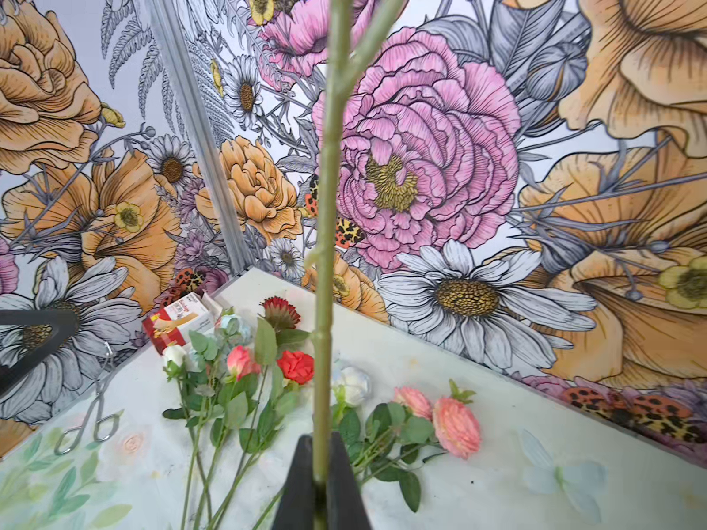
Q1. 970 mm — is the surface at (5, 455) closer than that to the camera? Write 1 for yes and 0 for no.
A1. 1

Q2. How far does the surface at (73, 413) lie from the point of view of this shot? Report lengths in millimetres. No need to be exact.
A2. 500 mm.

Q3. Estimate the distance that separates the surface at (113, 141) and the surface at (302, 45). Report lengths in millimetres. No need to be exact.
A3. 394 mm.

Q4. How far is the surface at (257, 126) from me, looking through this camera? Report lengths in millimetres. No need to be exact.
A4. 599 mm.

